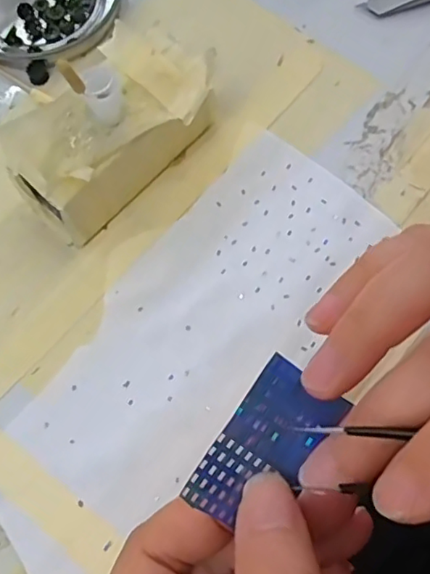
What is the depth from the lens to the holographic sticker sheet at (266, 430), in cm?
15.3
